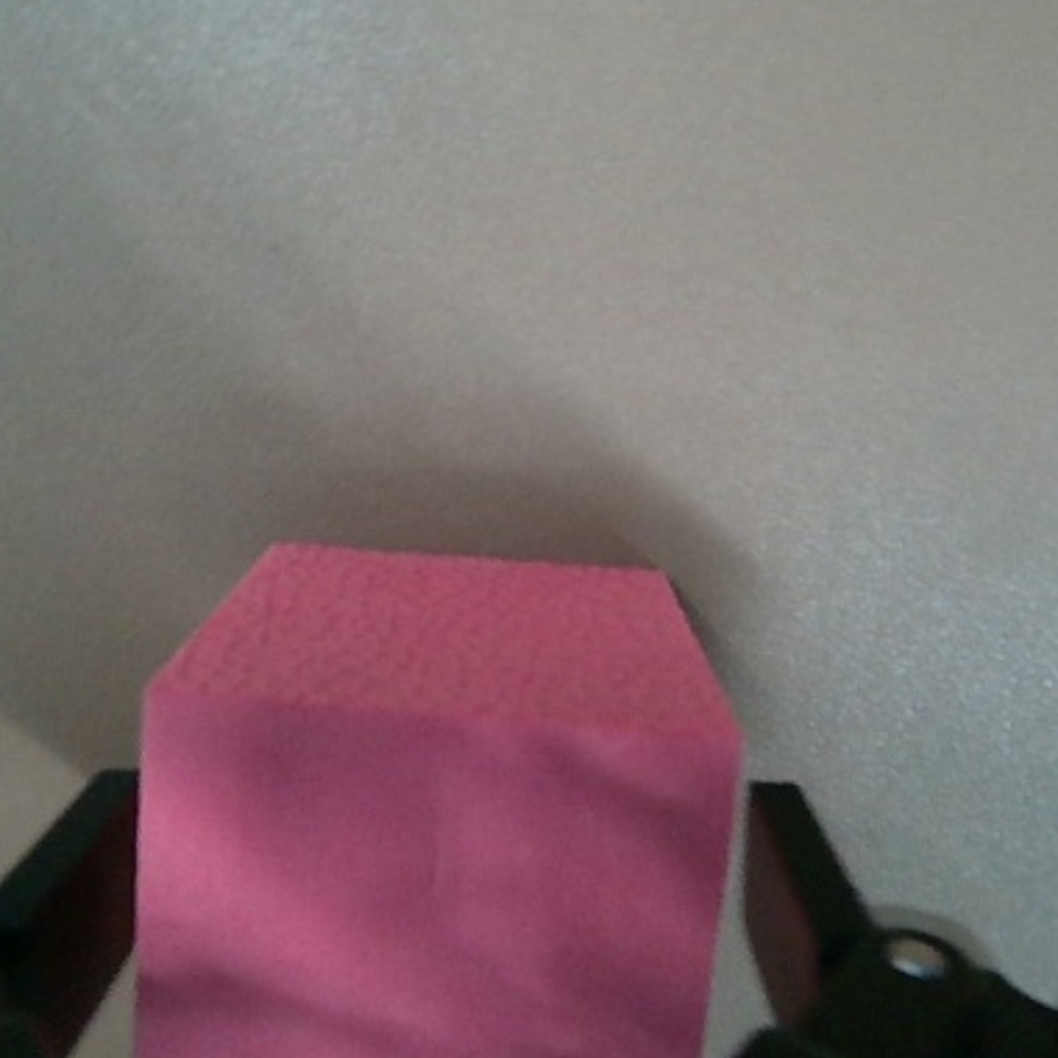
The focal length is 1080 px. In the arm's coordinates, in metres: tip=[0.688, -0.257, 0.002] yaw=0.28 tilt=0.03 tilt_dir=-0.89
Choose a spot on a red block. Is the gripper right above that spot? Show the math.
Red block: pixel (427, 853)
Where the gripper would land: (452, 823)
Error right in the picture ≈ 0.001 m
Error up in the picture ≈ 0.027 m (measured in the arm's xy plane; from this camera angle, the point appears below the landing spot)
Picture right, in the arm's axes = (cos(yaw), sin(yaw)) = (cos(0.28), sin(0.28)) = (0.961, 0.276)
Picture up, in the arm's axes = (-sin(yaw), cos(yaw)) = (-0.276, 0.961)
Move = error right × picture right + error up × picture up = 0.001 × (0.961, 0.276) + 0.027 × (-0.276, 0.961) = (-0.006, 0.026) m
Goal = tip + move = (0.688, -0.257) + (-0.006, 0.026) = (0.682, -0.231) m
Length of the move = √((-0.006)² + 0.026²) = 0.027 m
Lined up (within 0.02 m)? 0.027 ≥ 0.02, so no
